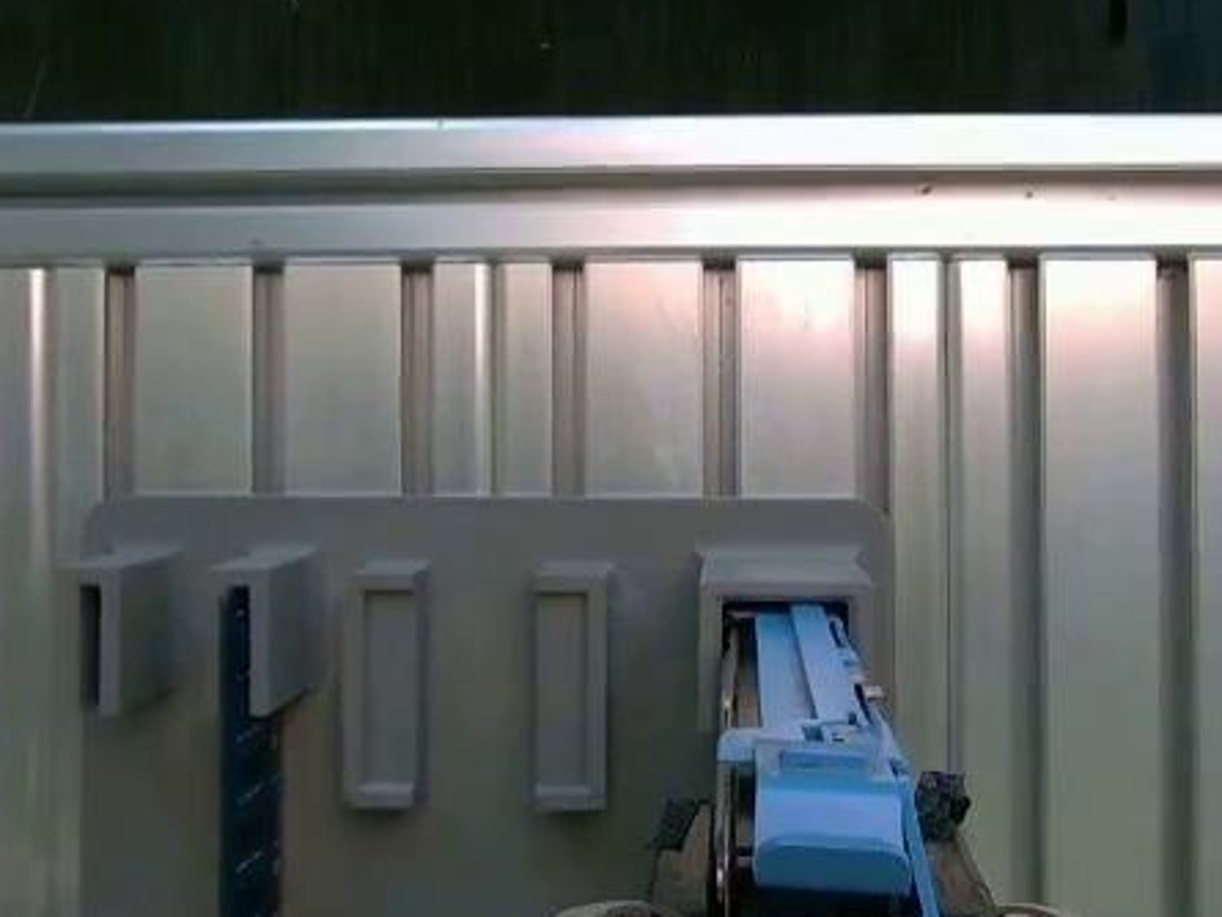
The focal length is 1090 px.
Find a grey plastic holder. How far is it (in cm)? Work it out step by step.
Pixel: (124, 583)
Edge pixels: (122, 550), (122, 715)
Size in pixels = 715 - 550 = 165 px
Actual size ≈ 3.9 cm
Distance = focal length × actual size / size in pixels = 1090 × 3.9 / 165 = 25.8 cm
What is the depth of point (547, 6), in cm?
108.7
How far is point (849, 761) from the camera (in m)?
0.139
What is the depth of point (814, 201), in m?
0.285
